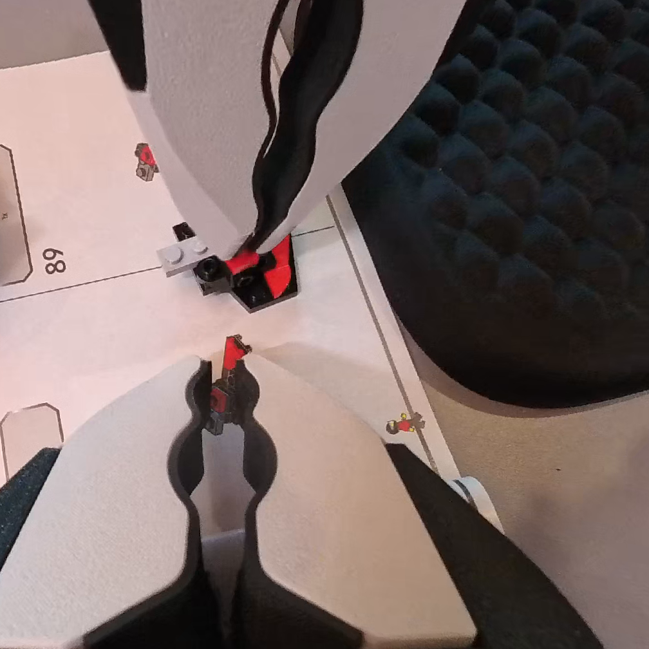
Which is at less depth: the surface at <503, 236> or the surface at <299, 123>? The surface at <299, 123>.
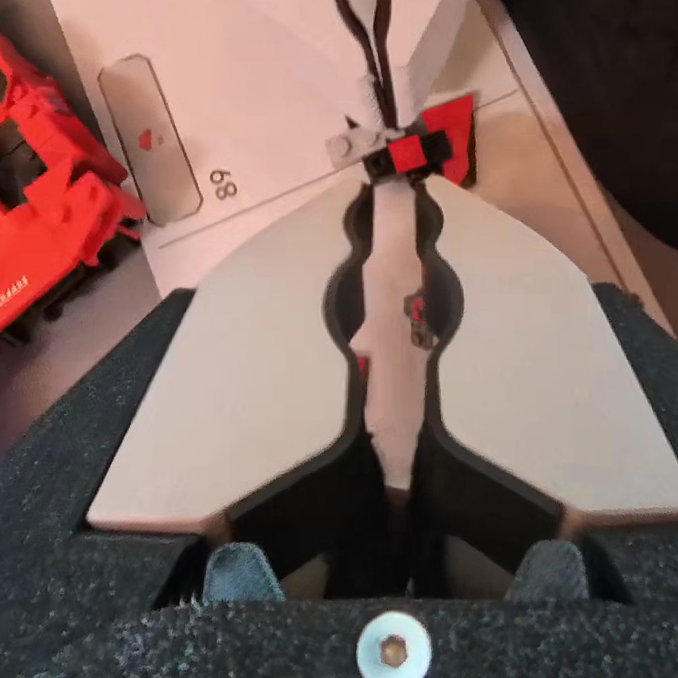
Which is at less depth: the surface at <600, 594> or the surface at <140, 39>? The surface at <600, 594>.
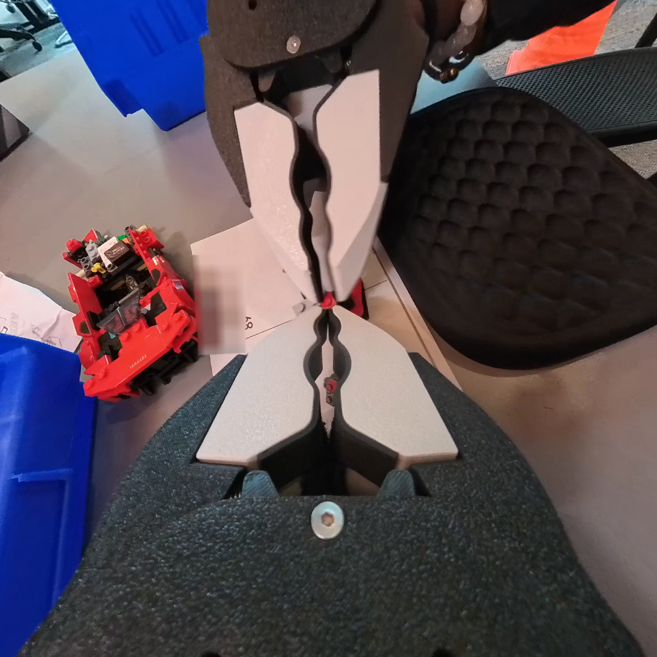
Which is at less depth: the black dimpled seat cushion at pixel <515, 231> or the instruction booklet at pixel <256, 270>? The black dimpled seat cushion.
